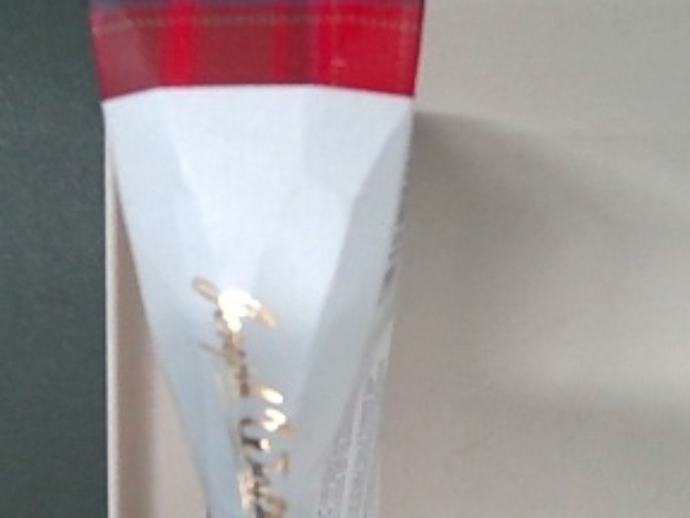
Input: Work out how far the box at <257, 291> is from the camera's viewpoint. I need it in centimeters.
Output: roughly 11.7 centimeters
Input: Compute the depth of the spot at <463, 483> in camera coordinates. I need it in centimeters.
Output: roughly 25.1 centimeters
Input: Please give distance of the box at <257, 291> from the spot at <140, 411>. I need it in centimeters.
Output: roughly 14.6 centimeters
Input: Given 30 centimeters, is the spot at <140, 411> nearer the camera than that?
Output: yes
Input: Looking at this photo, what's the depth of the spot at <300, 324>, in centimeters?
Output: roughly 11.8 centimeters
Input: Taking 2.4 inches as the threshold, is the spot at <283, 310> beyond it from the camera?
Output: yes
